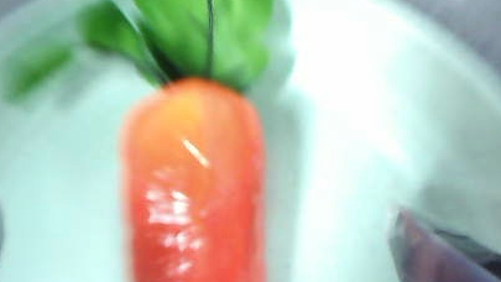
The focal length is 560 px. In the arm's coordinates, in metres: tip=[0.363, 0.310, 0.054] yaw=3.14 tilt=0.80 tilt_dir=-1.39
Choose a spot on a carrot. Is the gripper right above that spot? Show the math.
Carrot: at (196, 209)
Spot straight below the gripper: (199, 216)
Error right in the image ≈ -0.001 m
Error up in the image ≈ 0.002 m
Image right, in the arm's axes = (cos(yaw), sin(yaw)) = (cos(3.14), sin(3.14)) = (-1.000, 0.002)
Image up, in the arm's axes = (-sin(yaw), cos(yaw)) = (-0.002, -1.000)
Move = error right · image right + error up · image up = -0.001 · (-1.000, 0.002) + 0.002 · (-0.002, -1.000) = (0.001, -0.002) m
New position = tip + move = (0.363, 0.310) + (0.001, -0.002) = (0.364, 0.308) m
Distance to move = √(0.001² + (-0.002)²) = 0.002 m
Lined up (within 0.02 m)? 0.002 < 0.02, so yes
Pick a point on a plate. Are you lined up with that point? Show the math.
Plate: at (387, 161)
Spot straight below the gripper: (199, 216)
Error right in the image ≈ 0.051 m
Error up in the image ≈ 0.023 m
Image right, in the arm's axes = (cos(yaw), sin(yaw)) = (cos(3.14), sin(3.14)) = (-1.000, 0.002)
Image up, in the arm's axes = (-sin(yaw), cos(yaw)) = (-0.002, -1.000)
Move = error right · image right + error up · image up = 0.051 · (-1.000, 0.002) + 0.023 · (-0.002, -1.000) = (-0.051, -0.023) m
New position = tip + move = (0.363, 0.310) + (-0.051, -0.023) = (0.312, 0.287) m
Distance to move = √((-0.051)² + (-0.023)²) = 0.056 m
Lined up (within 0.02 m)? 0.056 ≥ 0.02, so no
